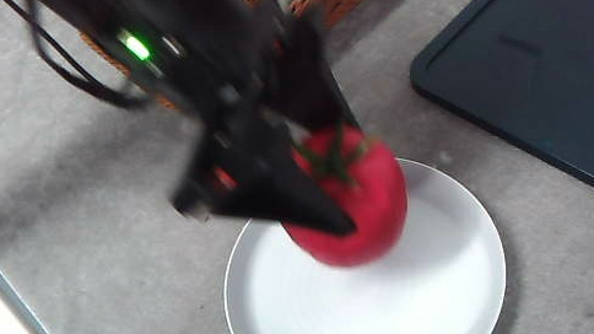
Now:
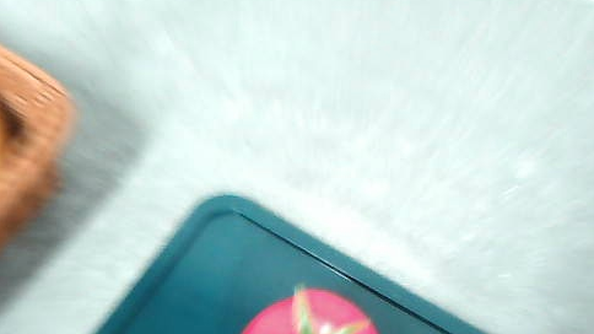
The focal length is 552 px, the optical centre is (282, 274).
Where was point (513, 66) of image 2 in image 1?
out of view
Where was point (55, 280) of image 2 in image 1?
[398, 19]
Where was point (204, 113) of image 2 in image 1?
out of view
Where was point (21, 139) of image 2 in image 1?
out of view
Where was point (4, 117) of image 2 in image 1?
out of view
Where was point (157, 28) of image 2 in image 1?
out of view
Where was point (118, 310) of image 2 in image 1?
[449, 29]
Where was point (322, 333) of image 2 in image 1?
out of view
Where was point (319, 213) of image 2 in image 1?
out of view
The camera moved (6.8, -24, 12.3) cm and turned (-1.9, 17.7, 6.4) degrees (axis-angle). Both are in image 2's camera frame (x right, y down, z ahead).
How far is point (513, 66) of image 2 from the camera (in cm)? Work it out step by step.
Match in image 1: out of view, so can't triangulate
Depth ≈ 38.9 cm
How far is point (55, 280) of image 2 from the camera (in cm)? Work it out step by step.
Match in image 1: (398, 19)
Lens distortion: small
With the camera's turn undone = (398, 19) rotated by (1.9, -17.7, -6.4) degrees = (196, -3)
Disparity in y = -3 − 280 = -283 px
Pixels from centre = -3 − 274 = -277 px
Depth = (focal length × move down − pixels from centre × move ahead) ÷ disparity = (552 × (-24) − (-277) × 12.3) ÷ (-283) = (-13248 − (-3407.1)) ÷ (-283) = -9840.9 ÷ (-283) = 34.8 cm
